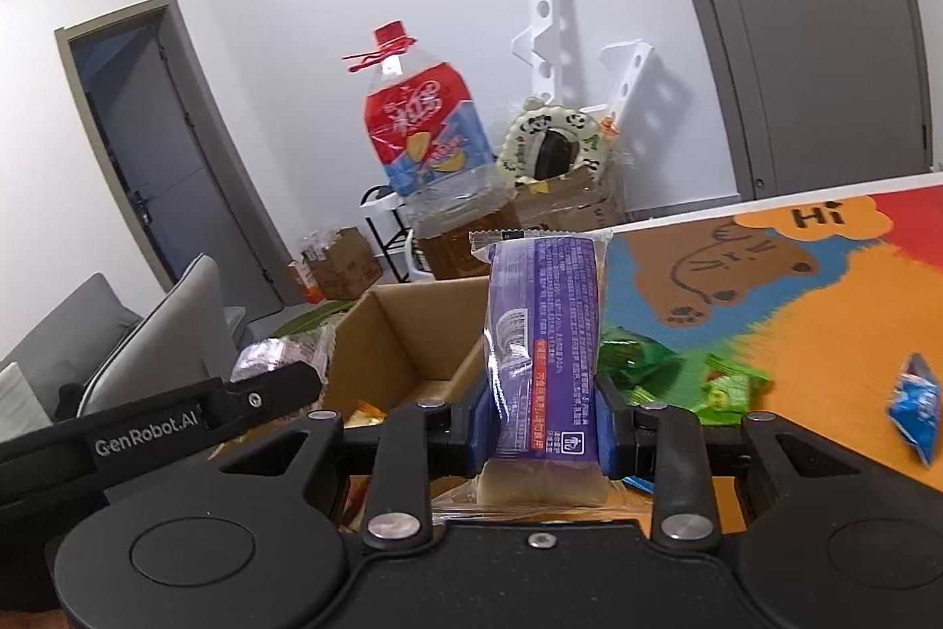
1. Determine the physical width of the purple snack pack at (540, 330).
~1.2 inches
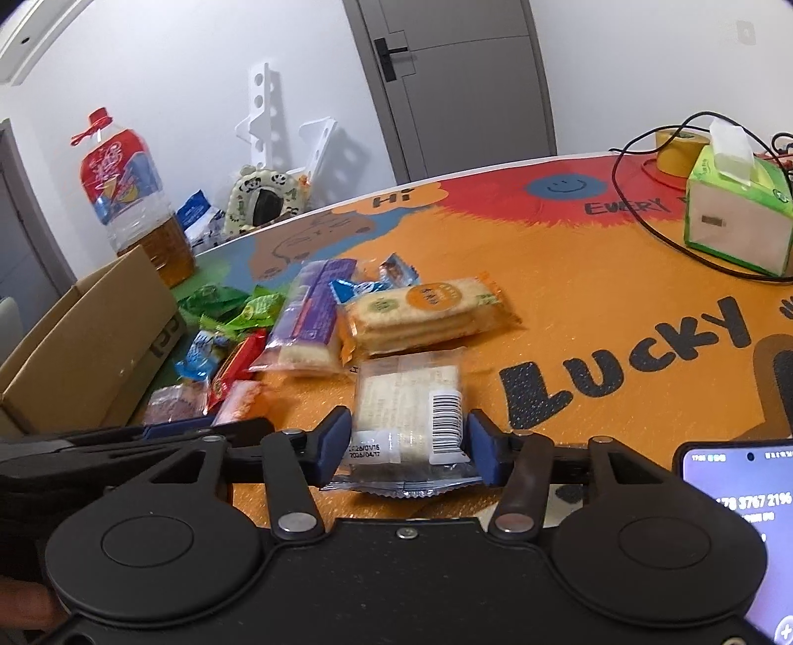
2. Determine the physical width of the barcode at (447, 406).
~0.4 inches
